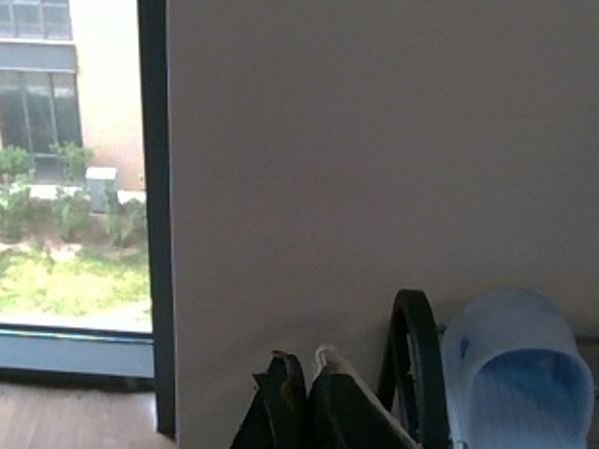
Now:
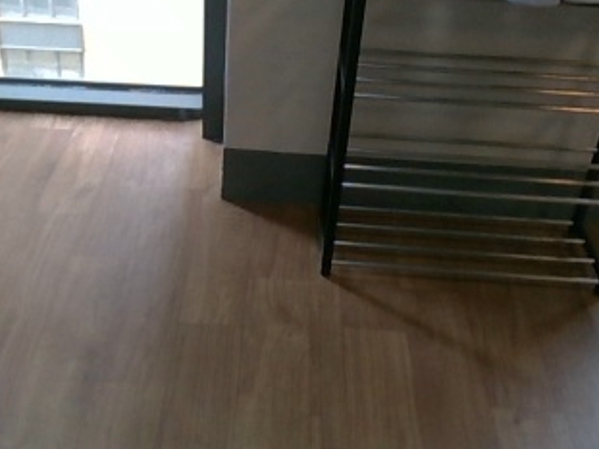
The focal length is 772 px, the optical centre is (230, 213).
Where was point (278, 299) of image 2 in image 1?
hidden
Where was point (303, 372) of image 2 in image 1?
hidden
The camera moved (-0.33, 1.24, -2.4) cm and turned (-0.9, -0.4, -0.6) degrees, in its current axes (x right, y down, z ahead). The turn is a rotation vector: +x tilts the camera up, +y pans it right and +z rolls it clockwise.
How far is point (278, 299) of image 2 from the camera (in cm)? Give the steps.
Same point in image 1: hidden, so can't triangulate
Estimated depth ≈ 119.1 cm
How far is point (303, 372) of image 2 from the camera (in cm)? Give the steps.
Same point in image 1: hidden, so can't triangulate
Estimated depth ≈ 105.3 cm
